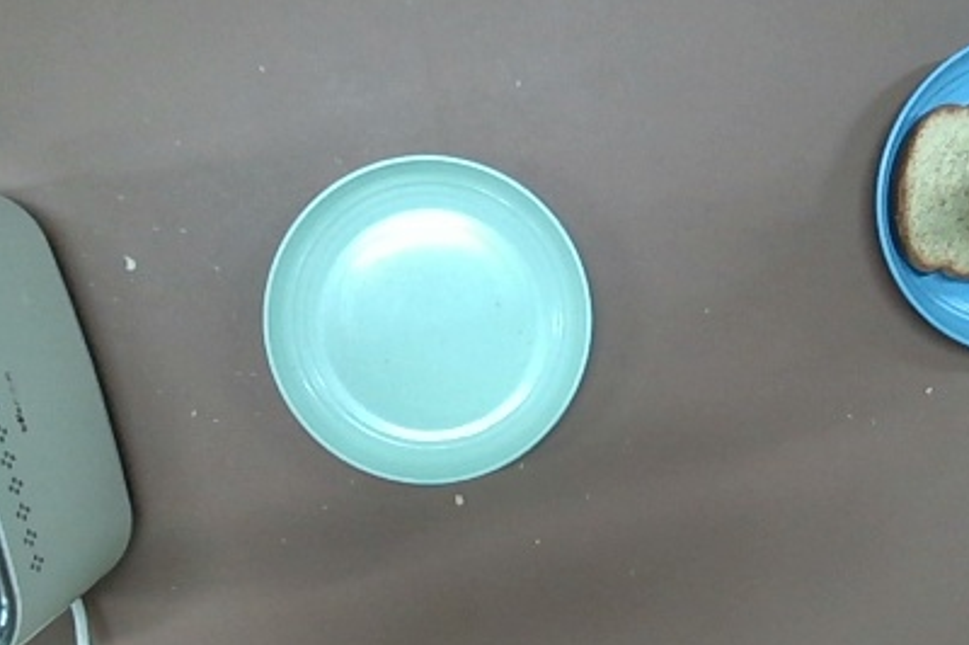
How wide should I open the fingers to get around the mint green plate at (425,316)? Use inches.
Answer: approximately 7.8 in
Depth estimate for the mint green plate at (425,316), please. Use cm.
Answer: approximately 58.4 cm
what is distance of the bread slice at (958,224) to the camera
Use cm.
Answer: approximately 56.4 cm
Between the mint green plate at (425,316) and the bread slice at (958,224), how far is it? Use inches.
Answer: approximately 12.9 in
